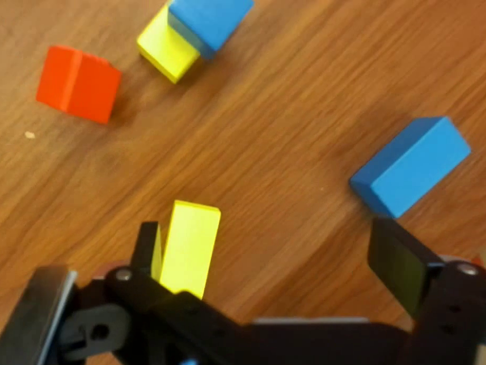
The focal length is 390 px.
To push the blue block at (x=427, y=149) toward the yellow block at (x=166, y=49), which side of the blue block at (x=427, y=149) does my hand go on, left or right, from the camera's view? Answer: Right
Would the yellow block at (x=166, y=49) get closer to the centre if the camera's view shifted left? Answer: Yes
